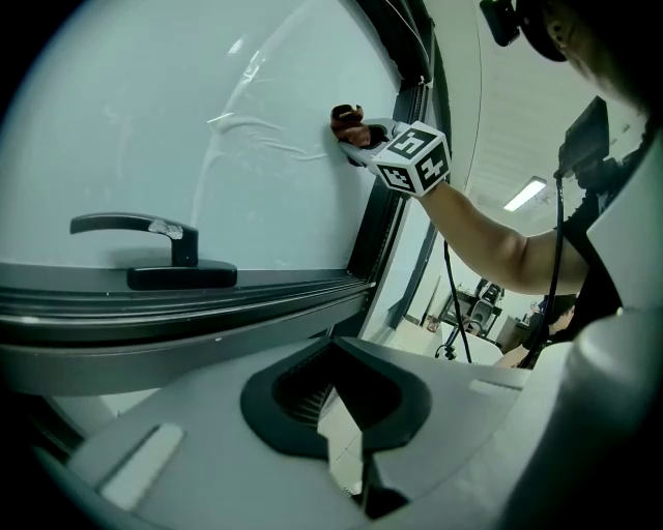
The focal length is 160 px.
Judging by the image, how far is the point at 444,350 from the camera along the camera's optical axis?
0.949 meters

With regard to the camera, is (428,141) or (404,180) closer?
(428,141)

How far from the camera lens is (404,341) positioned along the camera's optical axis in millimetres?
1956

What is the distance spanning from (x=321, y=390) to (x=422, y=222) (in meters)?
1.524

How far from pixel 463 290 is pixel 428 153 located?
351.8 cm

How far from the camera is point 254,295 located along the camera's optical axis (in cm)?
17.9

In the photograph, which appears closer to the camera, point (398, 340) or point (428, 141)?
point (428, 141)

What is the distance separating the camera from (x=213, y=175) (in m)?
0.149

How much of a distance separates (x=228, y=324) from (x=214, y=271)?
6.2 cm

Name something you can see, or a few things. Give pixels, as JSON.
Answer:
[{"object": "dark handle", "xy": [184, 247]}]

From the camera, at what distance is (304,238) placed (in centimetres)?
29.9

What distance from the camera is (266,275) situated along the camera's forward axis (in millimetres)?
233

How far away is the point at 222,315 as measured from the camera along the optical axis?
14.1 cm

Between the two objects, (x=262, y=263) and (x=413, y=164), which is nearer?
(x=413, y=164)

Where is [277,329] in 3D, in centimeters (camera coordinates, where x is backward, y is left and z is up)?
(-21.8, 8.3, -10.0)

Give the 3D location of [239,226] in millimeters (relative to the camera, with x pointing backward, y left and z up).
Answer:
(-199, 130, 53)

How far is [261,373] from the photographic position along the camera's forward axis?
61 millimetres

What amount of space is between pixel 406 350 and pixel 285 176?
7.308 feet
